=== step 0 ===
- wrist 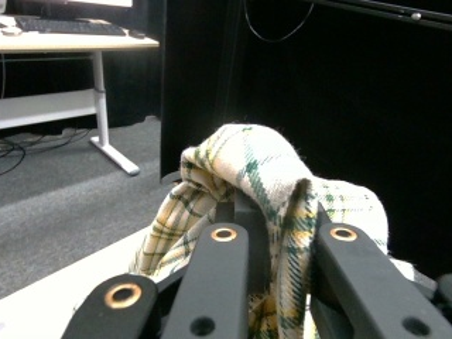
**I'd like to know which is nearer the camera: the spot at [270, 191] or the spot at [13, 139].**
spot at [270, 191]

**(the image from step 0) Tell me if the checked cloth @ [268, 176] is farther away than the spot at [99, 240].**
no

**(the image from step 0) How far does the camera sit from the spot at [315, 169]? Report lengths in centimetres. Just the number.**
134

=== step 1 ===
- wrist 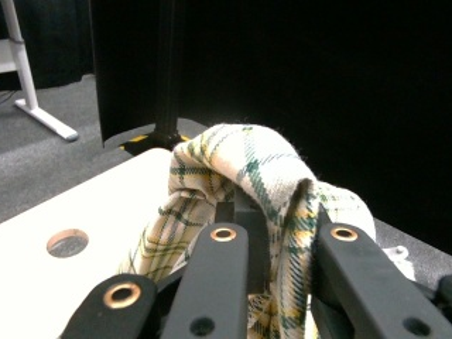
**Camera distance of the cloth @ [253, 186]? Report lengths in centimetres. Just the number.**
9

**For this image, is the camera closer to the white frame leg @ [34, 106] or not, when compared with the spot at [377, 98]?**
no

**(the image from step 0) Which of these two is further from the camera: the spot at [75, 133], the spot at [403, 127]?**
spot at [75, 133]

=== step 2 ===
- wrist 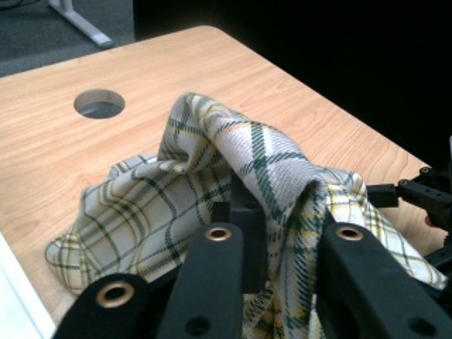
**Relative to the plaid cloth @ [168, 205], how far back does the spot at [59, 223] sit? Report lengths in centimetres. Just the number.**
9

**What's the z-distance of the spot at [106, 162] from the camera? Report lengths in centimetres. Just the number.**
28

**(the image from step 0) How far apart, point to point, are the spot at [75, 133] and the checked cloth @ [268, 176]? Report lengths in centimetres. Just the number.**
223

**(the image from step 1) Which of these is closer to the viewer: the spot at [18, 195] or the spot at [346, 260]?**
spot at [346, 260]

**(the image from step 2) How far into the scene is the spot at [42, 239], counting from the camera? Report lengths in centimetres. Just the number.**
22

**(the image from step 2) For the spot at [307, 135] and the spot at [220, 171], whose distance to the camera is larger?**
spot at [307, 135]

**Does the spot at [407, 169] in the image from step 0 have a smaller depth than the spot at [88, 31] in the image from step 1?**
yes

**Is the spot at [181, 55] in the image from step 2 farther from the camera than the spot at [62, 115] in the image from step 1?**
no

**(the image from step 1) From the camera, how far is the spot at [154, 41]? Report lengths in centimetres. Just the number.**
126

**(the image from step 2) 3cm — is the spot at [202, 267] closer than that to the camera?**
no

